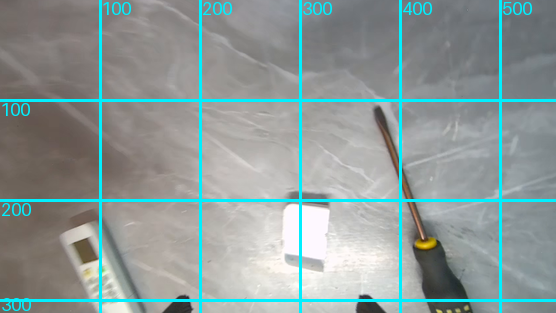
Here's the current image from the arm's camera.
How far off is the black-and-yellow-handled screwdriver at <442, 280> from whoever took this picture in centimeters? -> Roughly 15.7 centimeters from the viewpoint.
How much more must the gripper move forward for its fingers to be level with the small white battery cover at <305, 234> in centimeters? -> I'd say 9.1 centimeters.
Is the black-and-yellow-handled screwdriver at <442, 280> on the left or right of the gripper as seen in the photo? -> Right, as far as I can tell.
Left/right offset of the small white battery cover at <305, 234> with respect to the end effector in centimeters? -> 3.1 centimeters to the right or so.
